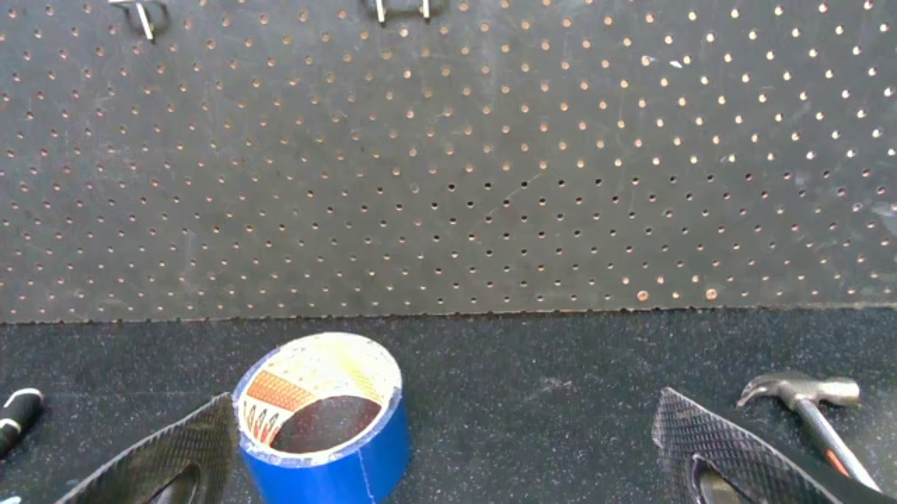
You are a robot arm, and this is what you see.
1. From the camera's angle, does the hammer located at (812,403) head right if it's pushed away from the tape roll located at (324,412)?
Yes
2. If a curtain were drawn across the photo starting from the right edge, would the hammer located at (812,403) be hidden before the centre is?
Yes
